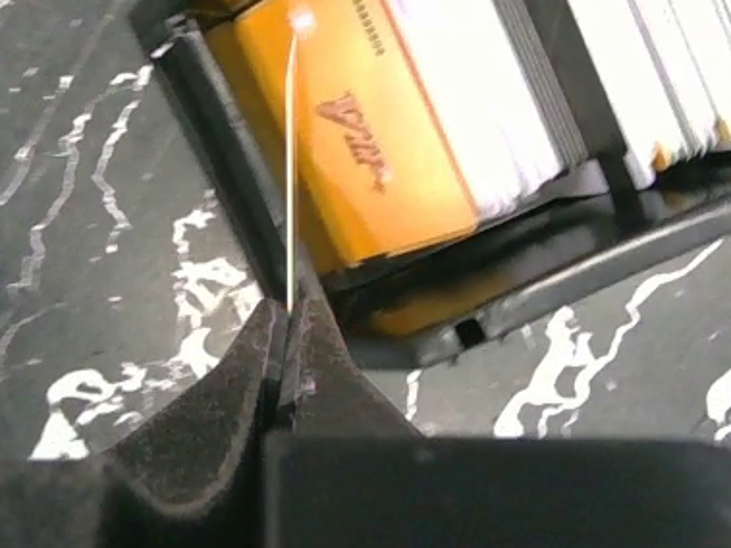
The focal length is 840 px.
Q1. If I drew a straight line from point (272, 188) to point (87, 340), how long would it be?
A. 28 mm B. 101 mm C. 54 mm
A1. B. 101 mm

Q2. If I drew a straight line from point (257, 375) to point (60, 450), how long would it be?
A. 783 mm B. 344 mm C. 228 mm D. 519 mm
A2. C. 228 mm

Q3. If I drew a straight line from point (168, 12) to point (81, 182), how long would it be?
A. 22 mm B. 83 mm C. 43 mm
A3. B. 83 mm

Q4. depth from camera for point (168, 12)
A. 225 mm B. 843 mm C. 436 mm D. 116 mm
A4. A. 225 mm

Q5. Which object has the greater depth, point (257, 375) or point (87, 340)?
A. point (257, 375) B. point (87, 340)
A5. B. point (87, 340)

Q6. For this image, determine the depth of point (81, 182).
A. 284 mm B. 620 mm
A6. A. 284 mm

